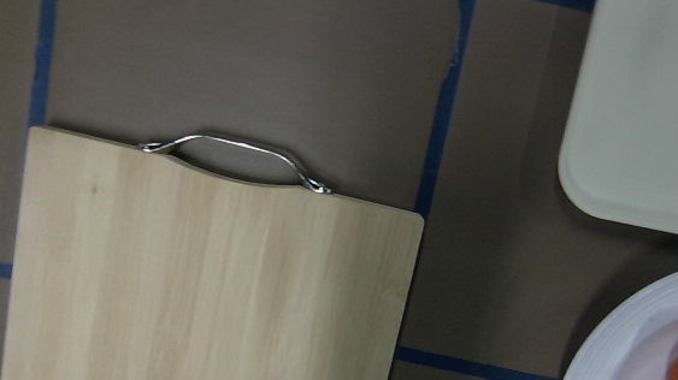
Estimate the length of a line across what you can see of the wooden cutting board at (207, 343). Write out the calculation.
Real size ≈ 24.3 cm
Edges: (9, 319), (389, 366)
Size in pixels = √((389 − 9)² + (366 − 319)²) = 383 px
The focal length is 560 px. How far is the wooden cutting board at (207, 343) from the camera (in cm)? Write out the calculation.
Distance from the camera = focal length × real size ÷ size in pixels = 560 × 24.3 ÷ 383 = 35.5 cm
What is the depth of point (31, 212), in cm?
34.2
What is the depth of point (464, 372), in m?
0.372
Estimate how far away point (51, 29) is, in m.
0.335
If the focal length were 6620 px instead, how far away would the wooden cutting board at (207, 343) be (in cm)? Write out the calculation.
Distance from the camera = focal length × real size ÷ size in pixels = 6620 × 24.3 ÷ 383 = 420.0 cm
